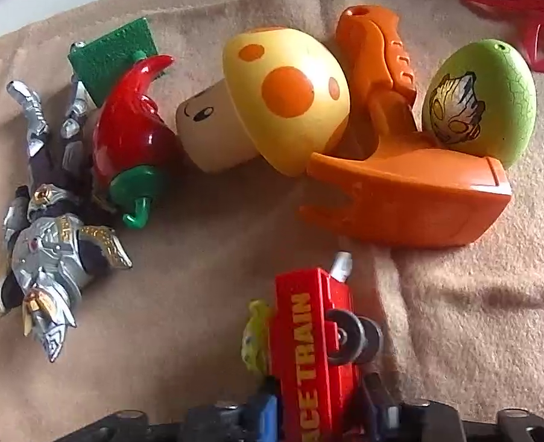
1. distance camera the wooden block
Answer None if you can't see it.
None
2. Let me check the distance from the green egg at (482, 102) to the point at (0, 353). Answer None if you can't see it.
Approximately 9.1 inches
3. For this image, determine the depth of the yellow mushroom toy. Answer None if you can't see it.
Approximately 6.1 inches
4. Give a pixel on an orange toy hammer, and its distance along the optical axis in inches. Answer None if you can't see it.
(404, 196), 5.9 inches
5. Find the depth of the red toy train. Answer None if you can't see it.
Approximately 4.7 inches
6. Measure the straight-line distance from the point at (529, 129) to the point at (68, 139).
Approximately 8.3 inches
